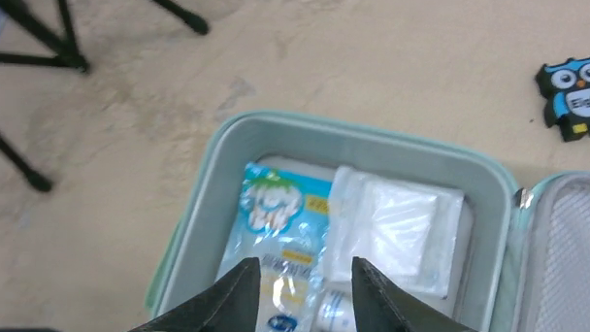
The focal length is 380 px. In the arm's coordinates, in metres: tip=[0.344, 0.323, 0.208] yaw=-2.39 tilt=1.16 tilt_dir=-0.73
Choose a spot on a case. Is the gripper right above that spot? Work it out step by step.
Case: pixel (534, 284)
Going straight down, the gripper lands at: (350, 301)
Gap right in the image ≈ 0.116 m
Gap up in the image ≈ 0.001 m
Image right, in the arm's axes = (cos(yaw), sin(yaw)) = (cos(-2.39), sin(-2.39)) = (-0.731, -0.683)
Image up, in the arm's axes = (-sin(yaw), cos(yaw)) = (0.683, -0.731)
Move = gap right * image right + gap up * image up = 0.116 * (-0.731, -0.683) + 0.001 * (0.683, -0.731) = (-0.084, -0.080) m
Goal = tip + move = (0.344, 0.323) + (-0.084, -0.080) = (0.260, 0.243) m
Length of the move = sqrt((-0.084)^2 + (-0.080)^2) = 0.116 m
Lined up (within 0.02 m)? 0.116 >= 0.02, so no
